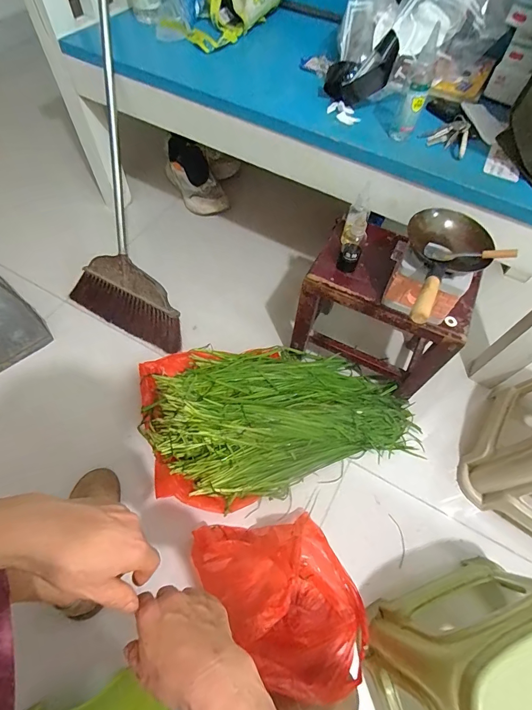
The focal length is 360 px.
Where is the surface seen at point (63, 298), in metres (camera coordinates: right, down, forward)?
(-0.518, -0.145, 0.914)

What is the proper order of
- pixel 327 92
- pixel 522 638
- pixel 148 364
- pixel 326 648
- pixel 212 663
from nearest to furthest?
pixel 212 663 → pixel 522 638 → pixel 326 648 → pixel 327 92 → pixel 148 364

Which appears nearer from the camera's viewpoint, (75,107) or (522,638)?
(522,638)

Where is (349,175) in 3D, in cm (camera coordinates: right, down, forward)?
(14.9, -31.7, 63.4)

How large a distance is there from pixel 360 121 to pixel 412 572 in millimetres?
854

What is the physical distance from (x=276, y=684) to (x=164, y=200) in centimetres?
119.9

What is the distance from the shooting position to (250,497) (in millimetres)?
684

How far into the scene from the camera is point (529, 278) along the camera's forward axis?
3.375 feet

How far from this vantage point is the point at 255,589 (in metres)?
0.537

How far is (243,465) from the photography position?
697mm

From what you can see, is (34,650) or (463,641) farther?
(34,650)

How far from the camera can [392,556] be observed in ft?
2.188

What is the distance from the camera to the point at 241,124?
655 millimetres

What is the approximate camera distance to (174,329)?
2.761 feet

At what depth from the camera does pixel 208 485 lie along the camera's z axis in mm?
675

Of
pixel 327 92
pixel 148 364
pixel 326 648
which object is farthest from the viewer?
pixel 148 364

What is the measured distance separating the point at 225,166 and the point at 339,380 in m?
0.800

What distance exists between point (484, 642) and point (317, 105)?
2.754 ft

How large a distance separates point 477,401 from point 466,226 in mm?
511

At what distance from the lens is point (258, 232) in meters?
1.060

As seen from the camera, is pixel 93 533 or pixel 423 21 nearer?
pixel 93 533

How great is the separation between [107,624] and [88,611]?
6.8 cm

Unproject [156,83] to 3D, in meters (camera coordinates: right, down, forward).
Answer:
(-0.207, -0.514, 0.678)
